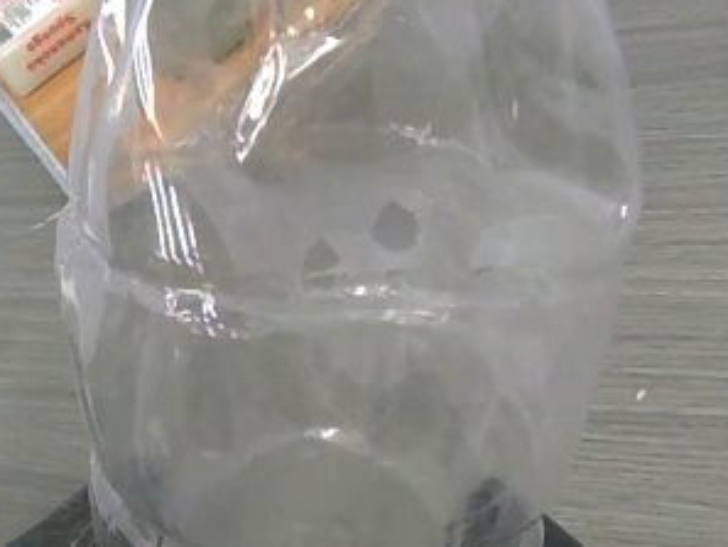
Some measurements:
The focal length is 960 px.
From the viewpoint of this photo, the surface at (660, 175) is 36.0 cm away.
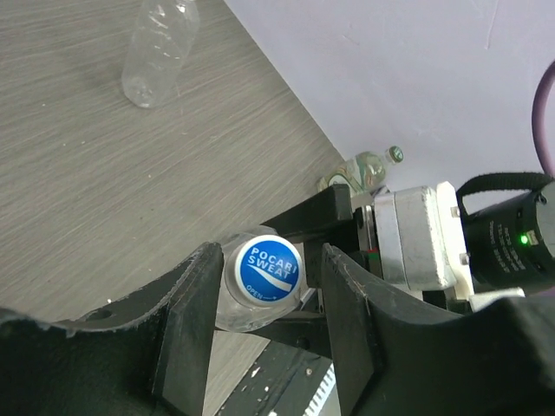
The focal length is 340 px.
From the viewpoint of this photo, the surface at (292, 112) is 68.6 cm away.
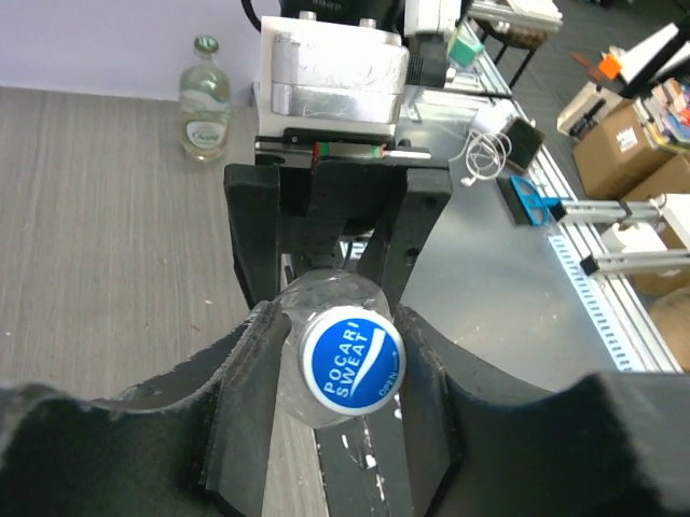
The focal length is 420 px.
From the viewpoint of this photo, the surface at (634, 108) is 210.1 cm away.
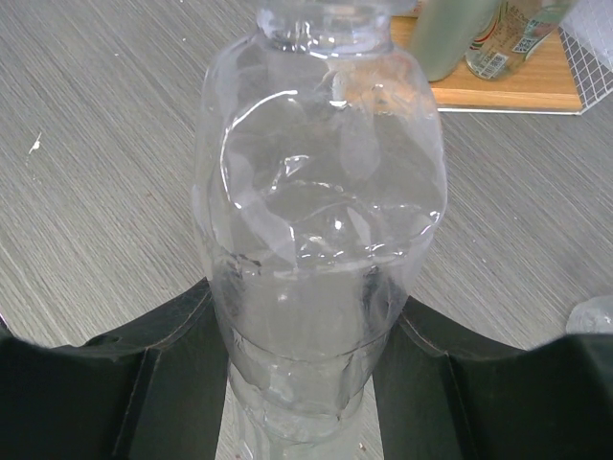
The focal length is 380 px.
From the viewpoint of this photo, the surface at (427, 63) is 39.5 cm away.
